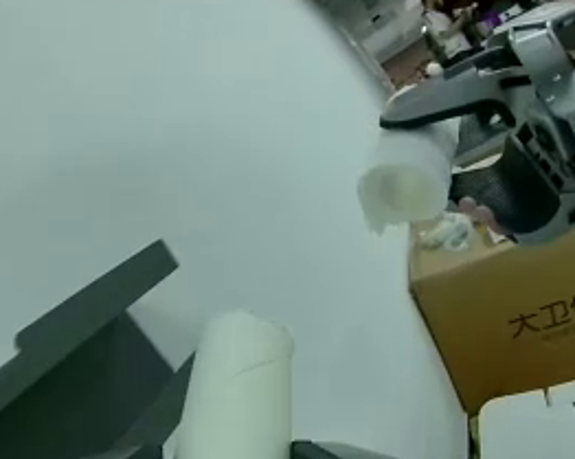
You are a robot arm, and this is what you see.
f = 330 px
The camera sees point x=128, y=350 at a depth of 0.220m.
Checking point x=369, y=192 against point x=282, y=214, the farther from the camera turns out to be point x=282, y=214.
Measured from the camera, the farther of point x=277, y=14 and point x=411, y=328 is point x=277, y=14.
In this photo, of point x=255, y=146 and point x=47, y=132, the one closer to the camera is point x=47, y=132.
